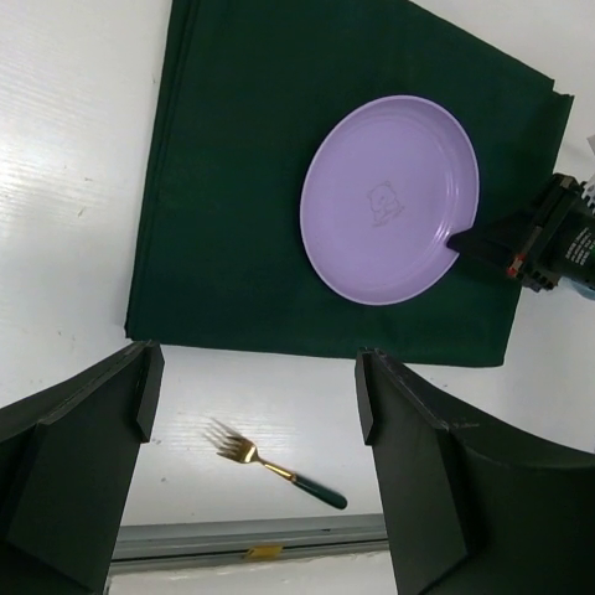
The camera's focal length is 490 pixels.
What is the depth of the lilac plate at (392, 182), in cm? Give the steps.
Real span ≈ 20.9 cm
Edge pixels: (341, 295), (436, 104)
Apparent span = √((436 - 341)² + (295 - 104)²) = 213 px
Distance from the camera = focal length · real span / apparent span = 490 · 20.9 / 213 = 48.1 cm
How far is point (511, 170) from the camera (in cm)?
56.2
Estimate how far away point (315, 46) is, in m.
0.435
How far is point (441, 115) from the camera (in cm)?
47.6
